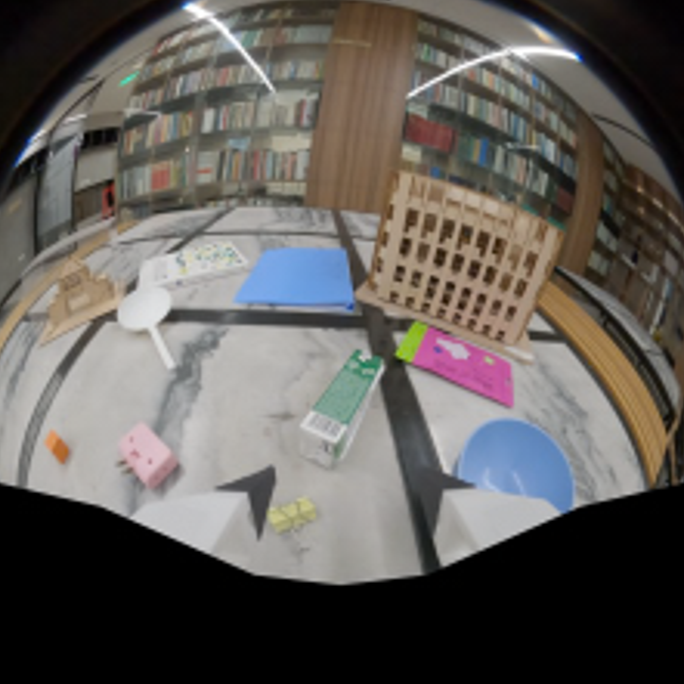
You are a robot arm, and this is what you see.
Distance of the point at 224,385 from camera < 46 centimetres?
Yes.
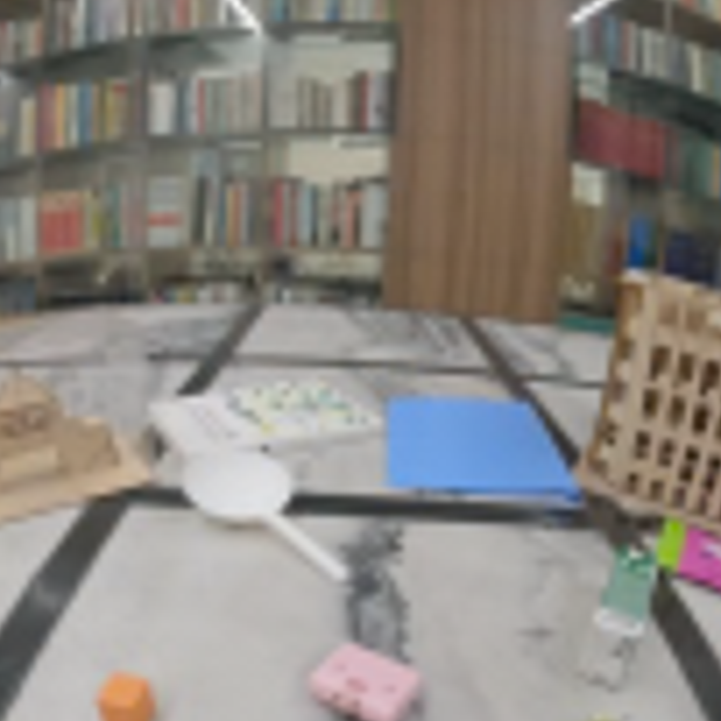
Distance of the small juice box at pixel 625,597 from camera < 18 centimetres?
No.
